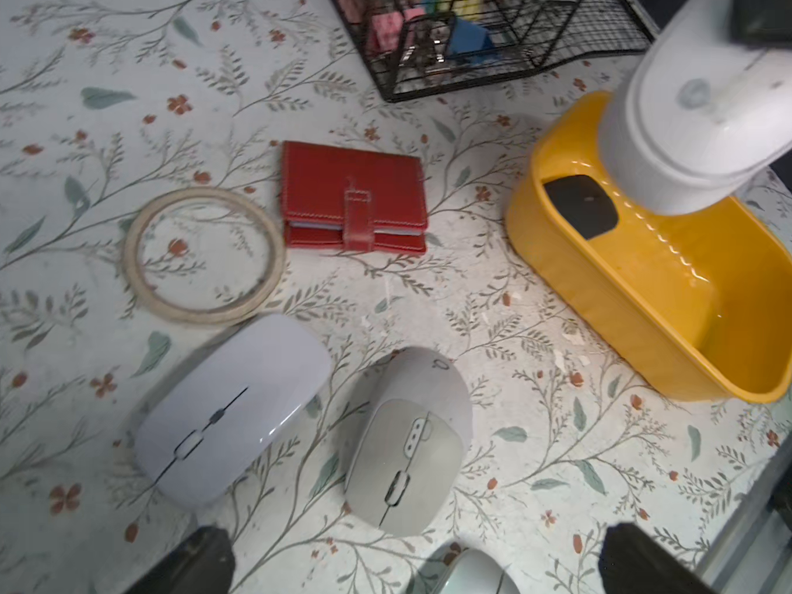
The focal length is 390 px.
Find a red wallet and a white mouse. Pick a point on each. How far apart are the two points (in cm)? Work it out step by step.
Red wallet: pixel (351, 199), depth ≈ 27.6 cm
White mouse: pixel (413, 444), depth ≈ 21.9 cm
Difference across the image ≈ 15.1 cm
Depth difference = 27.6 - 21.9 = 5.7 cm
Straight-line distance = √(difference across the image² + depth difference²) = √(15.1² + 5.7²) = 16.1 cm
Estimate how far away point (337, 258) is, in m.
0.283
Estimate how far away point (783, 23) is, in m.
0.114
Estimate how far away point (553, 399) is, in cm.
29.6
